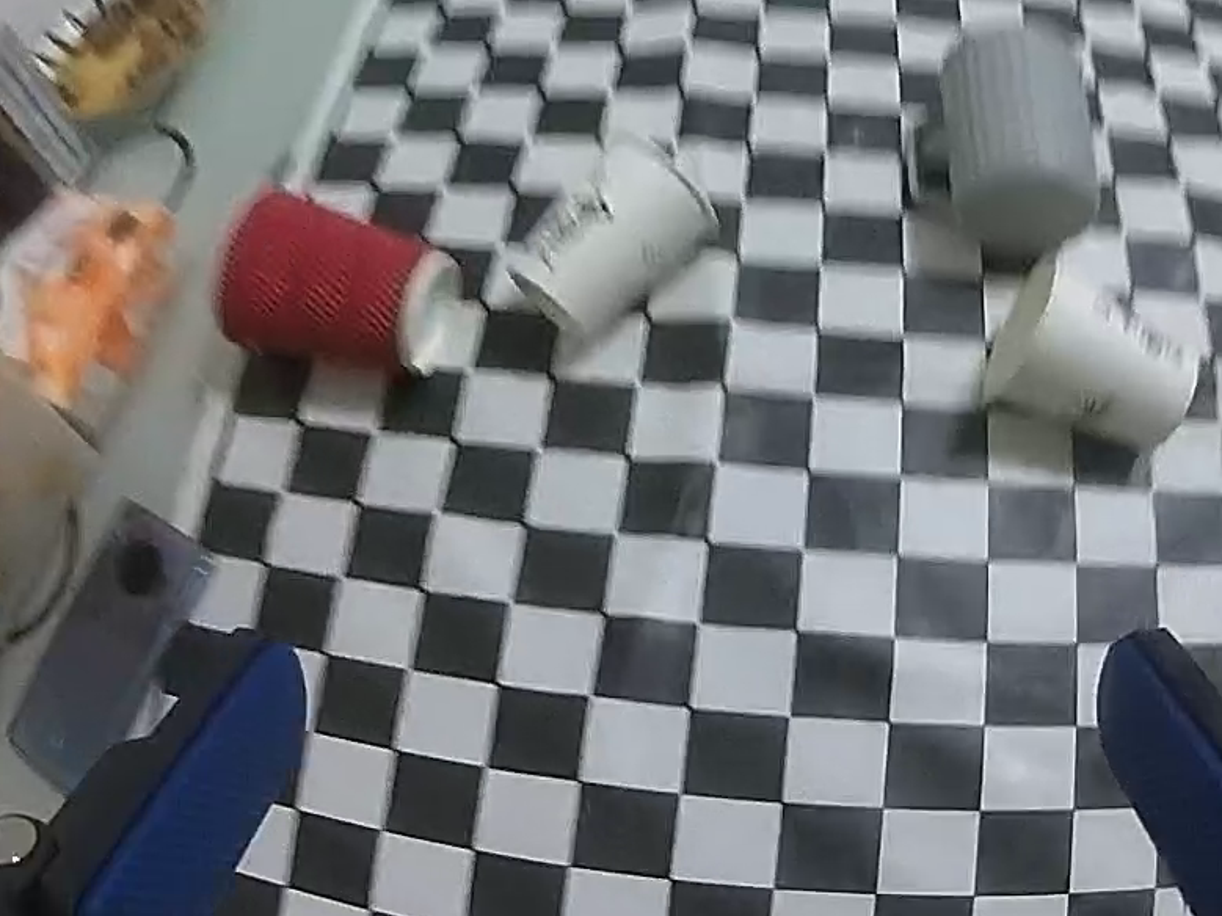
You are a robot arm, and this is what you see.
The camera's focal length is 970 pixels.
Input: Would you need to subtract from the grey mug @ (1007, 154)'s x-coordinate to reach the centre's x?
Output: yes
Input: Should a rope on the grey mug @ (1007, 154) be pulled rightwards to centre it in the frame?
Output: no
